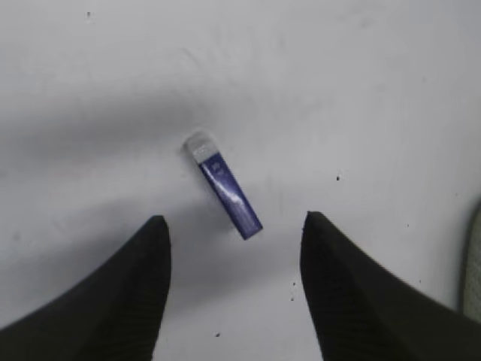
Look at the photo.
<question>To get my fingers lined up with the blue-sleeved eraser at (223, 186), which way and how far do I move sideways? Report lengths in cm.</question>
<answer>left 0.6 cm</answer>
<question>How much approach distance remains between the fingertips and the blue-sleeved eraser at (223, 186)?
A: 2.1 cm B: 1.0 cm C: 4.4 cm</question>
<answer>C</answer>
